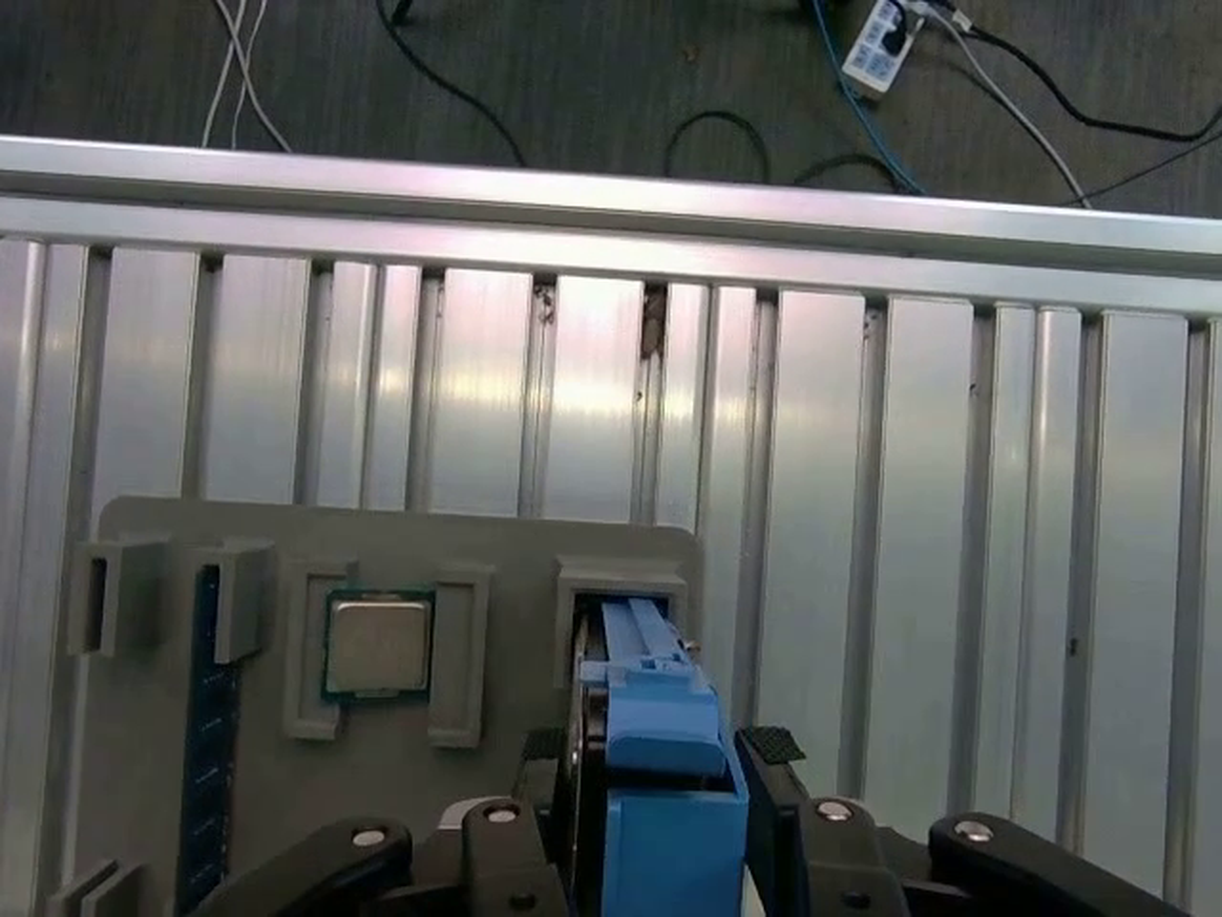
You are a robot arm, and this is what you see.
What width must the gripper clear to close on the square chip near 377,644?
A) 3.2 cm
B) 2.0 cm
A
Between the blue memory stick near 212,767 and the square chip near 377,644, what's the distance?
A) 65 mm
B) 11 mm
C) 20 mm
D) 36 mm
A
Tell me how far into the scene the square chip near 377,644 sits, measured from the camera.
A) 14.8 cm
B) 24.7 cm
B
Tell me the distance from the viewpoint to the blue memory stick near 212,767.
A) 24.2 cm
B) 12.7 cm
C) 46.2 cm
A
